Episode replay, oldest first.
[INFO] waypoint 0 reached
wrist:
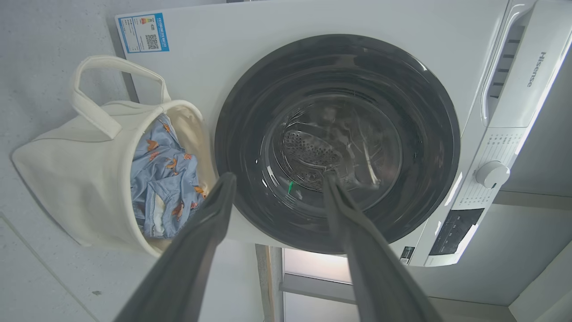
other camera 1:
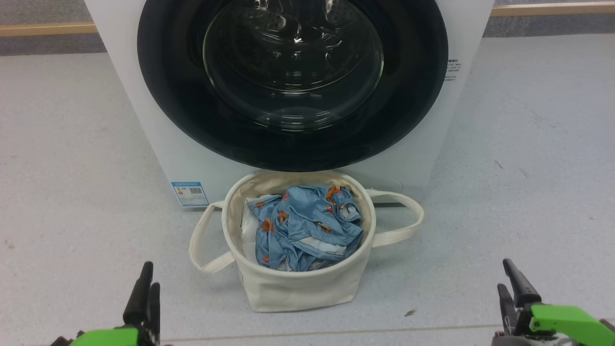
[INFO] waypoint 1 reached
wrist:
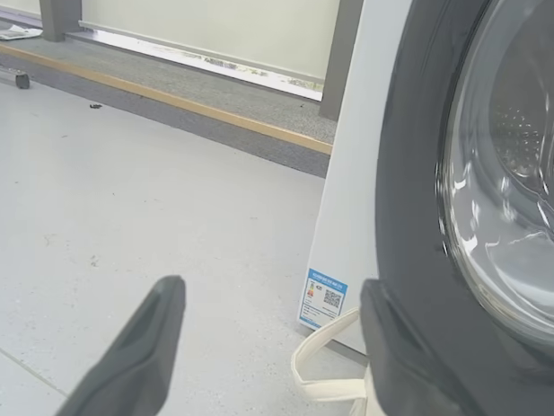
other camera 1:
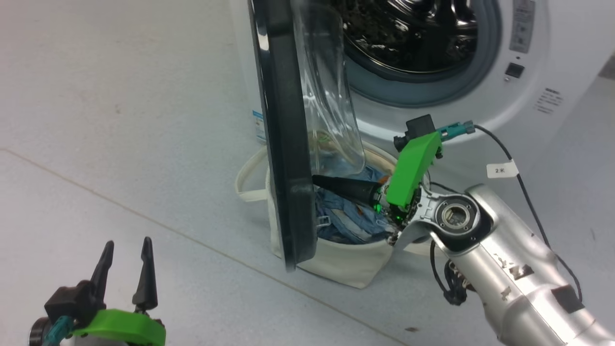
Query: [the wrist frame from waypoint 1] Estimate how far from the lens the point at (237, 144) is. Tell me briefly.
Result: Estimated at 153.6 cm.
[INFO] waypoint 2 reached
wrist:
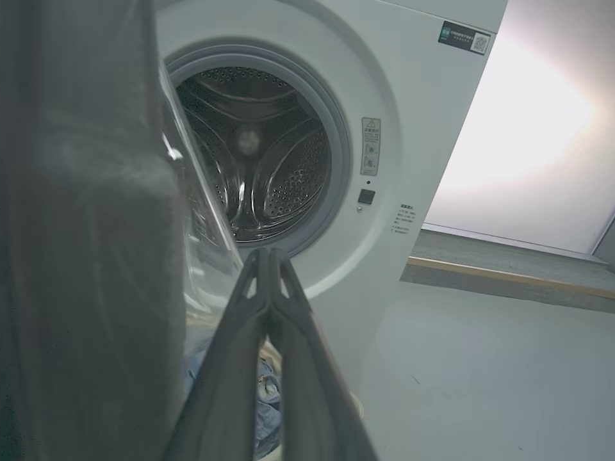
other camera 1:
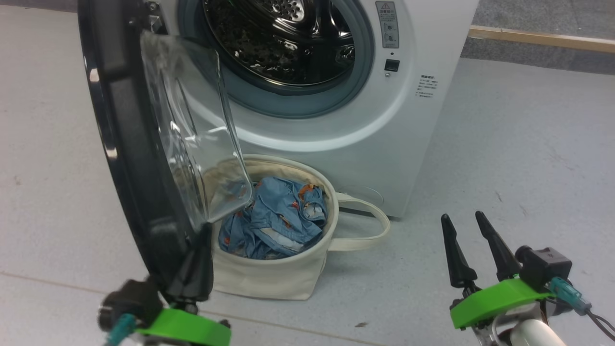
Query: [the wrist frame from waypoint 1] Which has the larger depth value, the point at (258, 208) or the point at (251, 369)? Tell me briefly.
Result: Probably the point at (258, 208).
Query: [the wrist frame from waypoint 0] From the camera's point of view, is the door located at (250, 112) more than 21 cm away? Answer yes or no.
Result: Yes
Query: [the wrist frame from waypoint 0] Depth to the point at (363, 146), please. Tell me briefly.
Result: Depth: 47.6 cm.
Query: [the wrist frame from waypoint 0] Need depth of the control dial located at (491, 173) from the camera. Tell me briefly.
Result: It's about 40.9 cm away.
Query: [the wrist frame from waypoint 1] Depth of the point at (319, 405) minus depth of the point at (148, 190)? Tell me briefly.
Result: Around -52.3 cm, I think.
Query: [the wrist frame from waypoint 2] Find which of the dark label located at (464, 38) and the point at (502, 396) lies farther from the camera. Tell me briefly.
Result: I think the point at (502, 396).
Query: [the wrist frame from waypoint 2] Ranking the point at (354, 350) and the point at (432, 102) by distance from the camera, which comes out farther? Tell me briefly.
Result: The point at (354, 350) is farther.
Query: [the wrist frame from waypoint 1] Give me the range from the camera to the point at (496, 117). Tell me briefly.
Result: Depth: 48.8 cm.
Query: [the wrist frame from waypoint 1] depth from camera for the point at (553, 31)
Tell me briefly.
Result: Roughly 43.8 cm from the viewpoint.
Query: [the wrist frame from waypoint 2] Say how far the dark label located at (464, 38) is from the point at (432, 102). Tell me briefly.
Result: Straight line: 8.1 cm.
